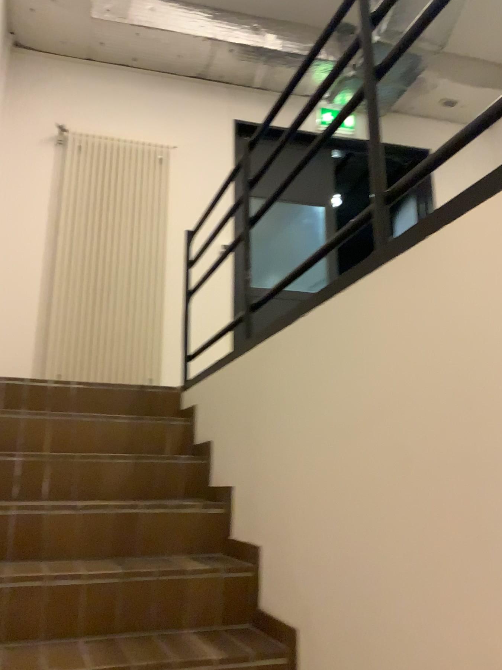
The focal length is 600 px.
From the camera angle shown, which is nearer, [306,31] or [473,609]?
[473,609]

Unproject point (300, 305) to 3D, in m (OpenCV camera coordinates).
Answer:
(0.15, -0.09, 1.77)

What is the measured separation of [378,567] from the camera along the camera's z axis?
1.27 meters

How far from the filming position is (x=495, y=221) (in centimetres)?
108

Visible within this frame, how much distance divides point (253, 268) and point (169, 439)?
2173mm

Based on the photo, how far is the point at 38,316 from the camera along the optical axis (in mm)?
4122

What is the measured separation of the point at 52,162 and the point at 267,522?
3.55 meters

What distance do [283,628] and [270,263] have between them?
3.28 m

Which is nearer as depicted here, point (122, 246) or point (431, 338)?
point (431, 338)

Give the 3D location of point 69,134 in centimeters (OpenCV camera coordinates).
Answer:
(-137, -151, 450)

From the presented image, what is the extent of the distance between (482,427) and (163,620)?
124cm

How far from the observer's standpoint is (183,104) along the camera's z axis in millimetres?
4893

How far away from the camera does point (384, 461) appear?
1303 millimetres

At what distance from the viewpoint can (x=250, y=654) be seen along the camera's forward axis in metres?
1.60

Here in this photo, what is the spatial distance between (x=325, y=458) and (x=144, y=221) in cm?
332

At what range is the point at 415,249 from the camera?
4.18 feet

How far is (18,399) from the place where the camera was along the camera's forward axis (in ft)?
9.23

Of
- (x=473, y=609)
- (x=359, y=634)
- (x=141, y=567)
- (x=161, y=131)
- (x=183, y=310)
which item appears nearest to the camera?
(x=473, y=609)

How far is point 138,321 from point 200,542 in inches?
91.5

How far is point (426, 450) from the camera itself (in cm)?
118

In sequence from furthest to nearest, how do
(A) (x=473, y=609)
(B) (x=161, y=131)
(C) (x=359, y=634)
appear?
(B) (x=161, y=131)
(C) (x=359, y=634)
(A) (x=473, y=609)

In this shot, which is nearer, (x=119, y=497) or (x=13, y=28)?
(x=119, y=497)

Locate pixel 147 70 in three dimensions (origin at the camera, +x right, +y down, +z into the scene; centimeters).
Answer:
(-85, -217, 489)
